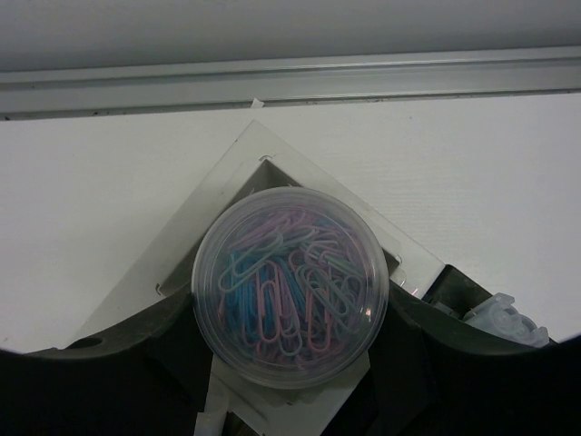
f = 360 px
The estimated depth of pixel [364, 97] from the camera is 31 centimeters.
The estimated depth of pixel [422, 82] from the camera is 31 centimeters.
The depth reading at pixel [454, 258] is 28 centimeters.
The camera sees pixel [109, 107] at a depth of 32 centimeters.
